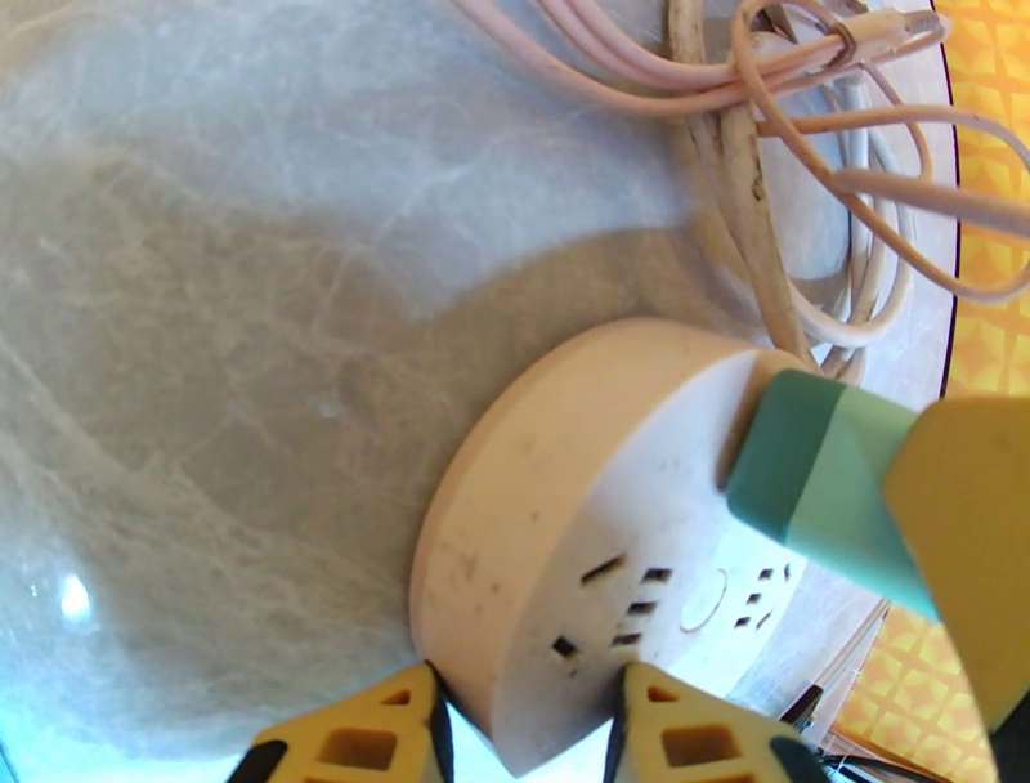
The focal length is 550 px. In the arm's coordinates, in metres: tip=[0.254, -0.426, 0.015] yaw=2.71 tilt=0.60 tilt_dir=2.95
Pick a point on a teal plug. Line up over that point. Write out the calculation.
Teal plug: at (824, 438)
Where the gripper would land: (531, 679)
Gap right in the image ≈ 0.030 m
Gap up in the image ≈ 0.050 m
Image right, in the arm's axes = (cos(yaw), sin(yaw)) = (cos(2.71), sin(2.71)) = (-0.908, 0.418)
Image up, in the arm's axes = (-sin(yaw), cos(yaw)) = (-0.418, -0.908)
Move = gap right * image right + gap up * image up = 0.030 * (-0.908, 0.418) + 0.050 * (-0.418, -0.908) = (-0.048, -0.033) m
Goal = tip + move = (0.254, -0.426) + (-0.048, -0.033) = (0.206, -0.459) m
Length of the move = sqrt((-0.048)^2 + (-0.033)^2) = 0.058 m
Already lined up (within 0.02 m)? 0.058 >= 0.02, so no
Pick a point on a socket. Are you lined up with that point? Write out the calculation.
Socket: at (585, 550)
Where the gripper would land: (531, 679)
Gap right in the image ≈ -0.001 m
Gap up in the image ≈ 0.036 m
Image right, in the arm's axes = (cos(yaw), sin(yaw)) = (cos(2.71), sin(2.71)) = (-0.908, 0.418)
Image up, in the arm's axes = (-sin(yaw), cos(yaw)) = (-0.418, -0.908)
Move = gap right * image right + gap up * image up = -0.001 * (-0.908, 0.418) + 0.036 * (-0.418, -0.908) = (-0.014, -0.033) m
Goal = tip + move = (0.254, -0.426) + (-0.014, -0.033) = (0.240, -0.459) m
Length of the move = sqrt((-0.014)^2 + (-0.033)^2) = 0.036 m
Lined up (within 0.02 m)? 0.036 >= 0.02, so no
